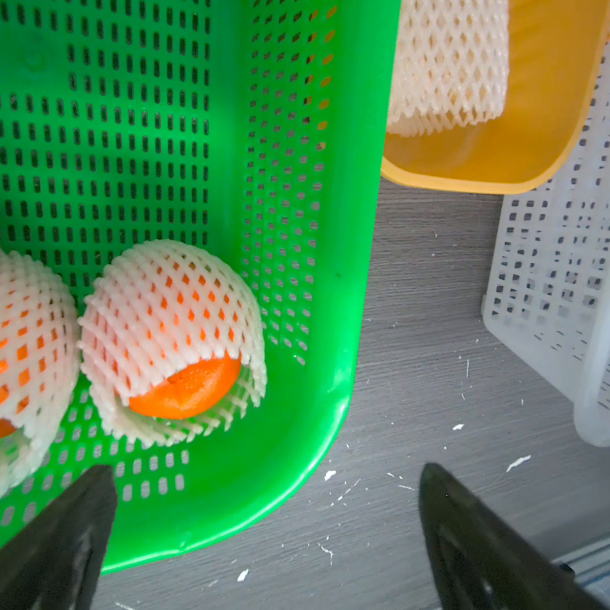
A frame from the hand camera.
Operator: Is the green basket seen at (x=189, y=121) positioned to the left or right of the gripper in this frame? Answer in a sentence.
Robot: Relative to the end effector, the green basket falls on the left.
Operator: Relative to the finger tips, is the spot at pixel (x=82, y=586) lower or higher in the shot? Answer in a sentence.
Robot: In the shot, the spot at pixel (x=82, y=586) appears lower than the finger tips.
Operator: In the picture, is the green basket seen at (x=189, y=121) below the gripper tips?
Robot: No.
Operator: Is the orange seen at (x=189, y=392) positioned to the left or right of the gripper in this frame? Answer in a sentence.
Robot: Relative to the end effector, the orange seen at (x=189, y=392) falls on the left.
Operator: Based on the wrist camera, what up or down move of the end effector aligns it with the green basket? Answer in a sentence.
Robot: The gripper's vertical error to the green basket, expressed in its own frame, is 8.2cm up.
